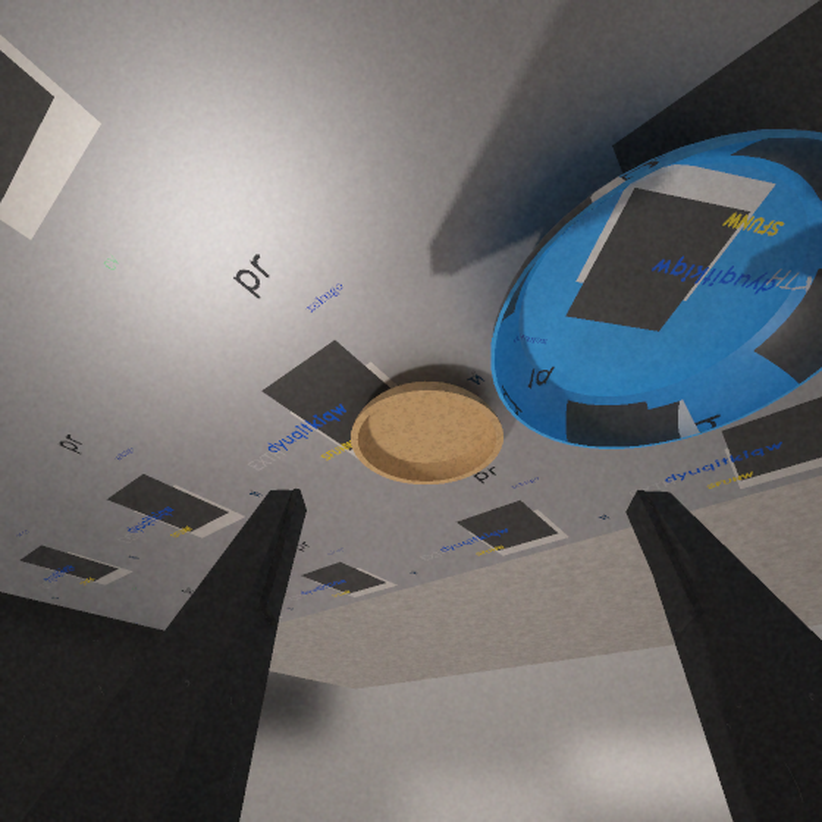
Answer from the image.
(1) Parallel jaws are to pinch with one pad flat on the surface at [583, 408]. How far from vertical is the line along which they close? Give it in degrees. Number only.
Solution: 50
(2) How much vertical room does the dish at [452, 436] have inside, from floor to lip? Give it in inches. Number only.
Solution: 0.4
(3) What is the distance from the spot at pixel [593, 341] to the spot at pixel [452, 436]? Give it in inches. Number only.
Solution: 3.1
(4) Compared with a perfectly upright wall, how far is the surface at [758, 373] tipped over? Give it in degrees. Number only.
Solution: 33
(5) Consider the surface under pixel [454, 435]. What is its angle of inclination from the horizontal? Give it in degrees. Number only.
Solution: 0
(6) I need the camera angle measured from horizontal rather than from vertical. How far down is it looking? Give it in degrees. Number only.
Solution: 42
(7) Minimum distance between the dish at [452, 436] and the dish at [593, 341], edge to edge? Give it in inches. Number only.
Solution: 0.6
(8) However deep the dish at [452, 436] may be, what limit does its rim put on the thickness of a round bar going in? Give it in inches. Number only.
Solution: 2.5
